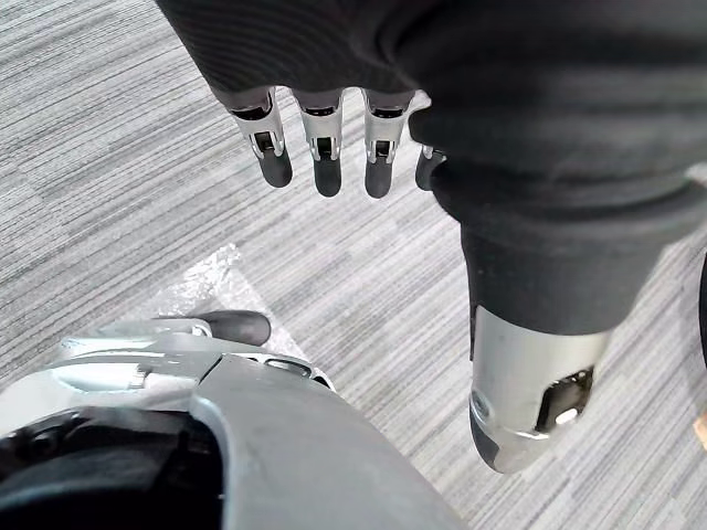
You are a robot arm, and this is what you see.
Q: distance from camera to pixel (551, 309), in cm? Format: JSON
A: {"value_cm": 6.4}
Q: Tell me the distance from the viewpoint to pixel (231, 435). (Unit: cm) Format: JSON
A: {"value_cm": 6.5}
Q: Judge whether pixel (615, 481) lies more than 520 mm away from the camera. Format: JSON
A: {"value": true}
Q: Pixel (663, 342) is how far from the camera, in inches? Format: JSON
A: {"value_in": 31.9}
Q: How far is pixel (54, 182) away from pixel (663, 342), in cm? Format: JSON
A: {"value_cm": 126.5}
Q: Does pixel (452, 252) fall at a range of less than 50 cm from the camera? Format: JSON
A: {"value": false}
